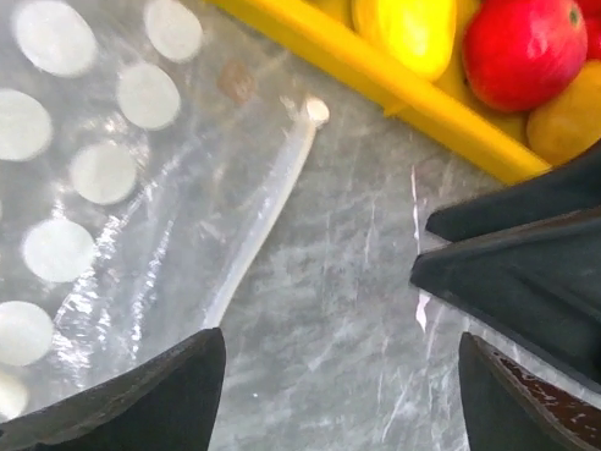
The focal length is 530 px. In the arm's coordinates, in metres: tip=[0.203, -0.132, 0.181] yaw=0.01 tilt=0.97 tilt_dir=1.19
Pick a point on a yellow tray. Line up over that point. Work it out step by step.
Yellow tray: pixel (297, 14)
Where the gripper would land: (204, 305)
Offset right in the image ≈ 0.029 m
Offset up in the image ≈ 0.147 m
Image right, in the arm's axes = (cos(yaw), sin(yaw)) = (cos(0.01), sin(0.01)) = (1.000, 0.010)
Image up, in the arm's axes = (-sin(yaw), cos(yaw)) = (-0.010, 1.000)
Move = offset right × image right + offset up × image up = 0.029 × (1.000, 0.010) + 0.147 × (-0.010, 1.000) = (0.028, 0.147) m
New position = tip + move = (0.203, -0.132) + (0.028, 0.147) = (0.231, 0.015) m
Distance to move = √(0.028² + 0.147²) = 0.150 m
Lined up before moving (within 0.02 m)? 0.150 ≥ 0.02, so no
